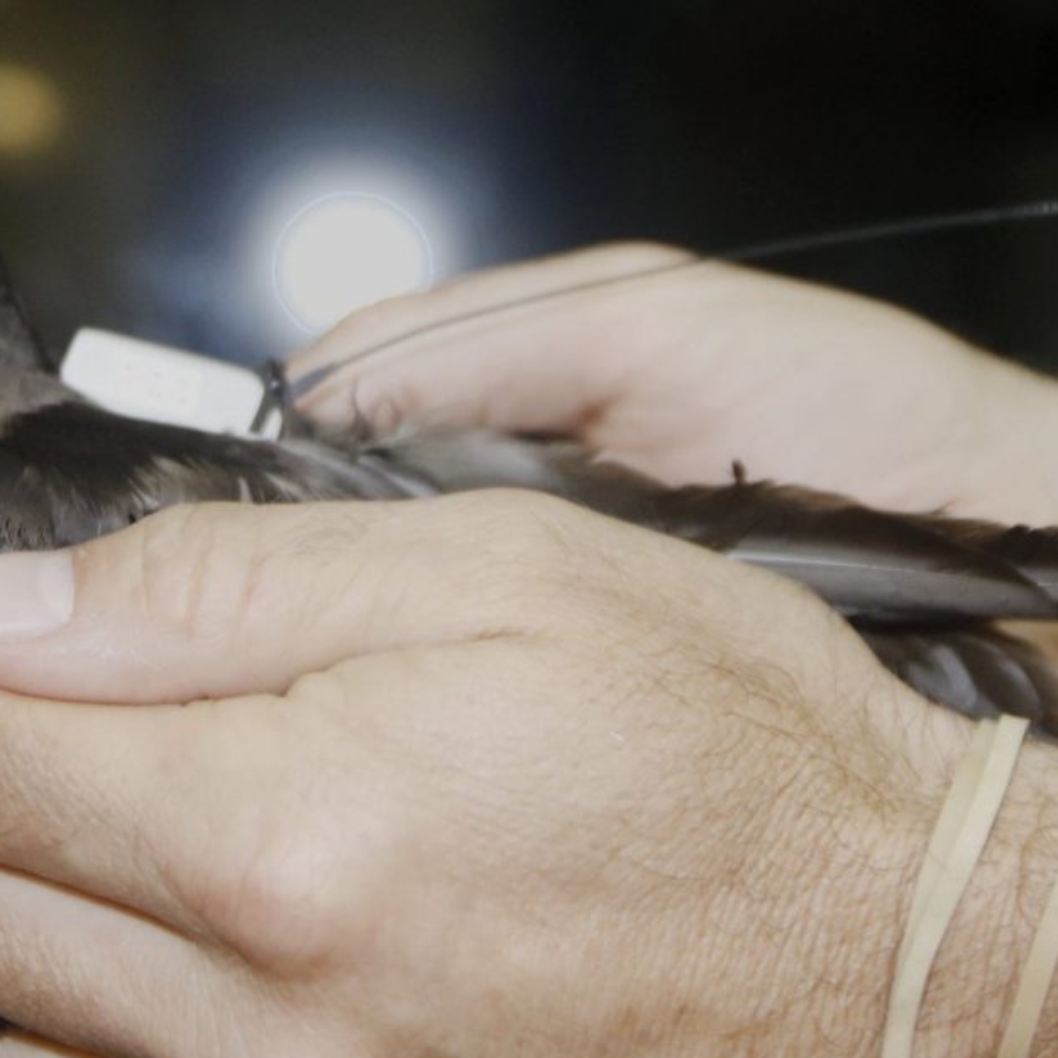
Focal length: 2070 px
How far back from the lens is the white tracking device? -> approx. 21.9 centimetres
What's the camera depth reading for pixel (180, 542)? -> approx. 16.8 centimetres
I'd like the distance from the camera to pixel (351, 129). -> approx. 28.0 centimetres
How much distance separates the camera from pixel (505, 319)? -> approx. 24.7 centimetres
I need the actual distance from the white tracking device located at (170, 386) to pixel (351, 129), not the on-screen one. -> approx. 7.4 centimetres
